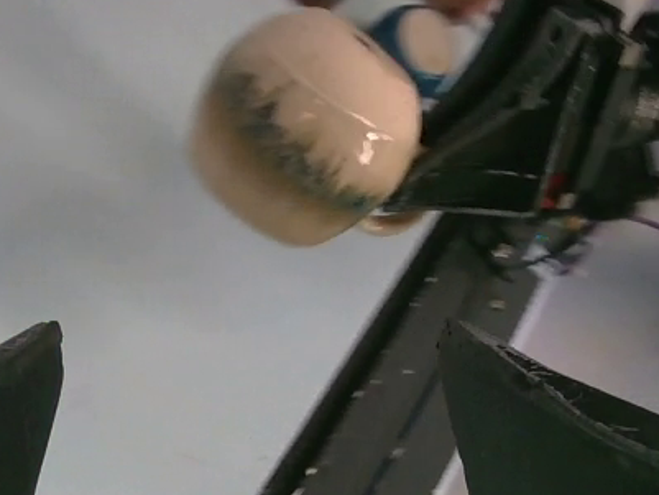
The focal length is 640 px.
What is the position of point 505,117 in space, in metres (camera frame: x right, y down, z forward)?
(0.081, -0.060, 0.311)

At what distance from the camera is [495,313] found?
0.652m

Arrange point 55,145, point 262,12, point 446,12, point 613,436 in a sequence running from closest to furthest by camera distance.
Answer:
1. point 613,436
2. point 55,145
3. point 262,12
4. point 446,12

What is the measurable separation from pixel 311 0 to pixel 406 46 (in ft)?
0.319

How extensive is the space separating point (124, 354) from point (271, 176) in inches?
9.20

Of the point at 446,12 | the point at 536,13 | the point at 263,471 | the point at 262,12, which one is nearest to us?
the point at 536,13

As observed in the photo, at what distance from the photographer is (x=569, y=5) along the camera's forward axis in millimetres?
299

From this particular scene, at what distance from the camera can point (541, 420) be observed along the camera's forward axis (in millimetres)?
99

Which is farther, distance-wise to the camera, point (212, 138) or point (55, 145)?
point (55, 145)

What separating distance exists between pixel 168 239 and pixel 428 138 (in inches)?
8.92

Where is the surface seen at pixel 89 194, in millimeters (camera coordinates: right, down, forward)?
(-172, -38, 444)

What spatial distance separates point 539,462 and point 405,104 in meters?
0.202

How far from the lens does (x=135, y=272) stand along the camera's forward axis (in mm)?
454

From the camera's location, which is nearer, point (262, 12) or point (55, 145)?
point (55, 145)

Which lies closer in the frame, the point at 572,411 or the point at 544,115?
the point at 572,411

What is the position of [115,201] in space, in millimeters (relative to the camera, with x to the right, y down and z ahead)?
(-156, -34, 454)

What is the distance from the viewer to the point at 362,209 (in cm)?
28.6

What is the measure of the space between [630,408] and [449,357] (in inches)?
1.95

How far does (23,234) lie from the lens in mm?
414

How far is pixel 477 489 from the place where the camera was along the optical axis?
127 millimetres

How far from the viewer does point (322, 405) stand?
0.528m

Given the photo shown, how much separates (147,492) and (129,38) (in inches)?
13.21

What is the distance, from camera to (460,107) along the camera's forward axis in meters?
0.327
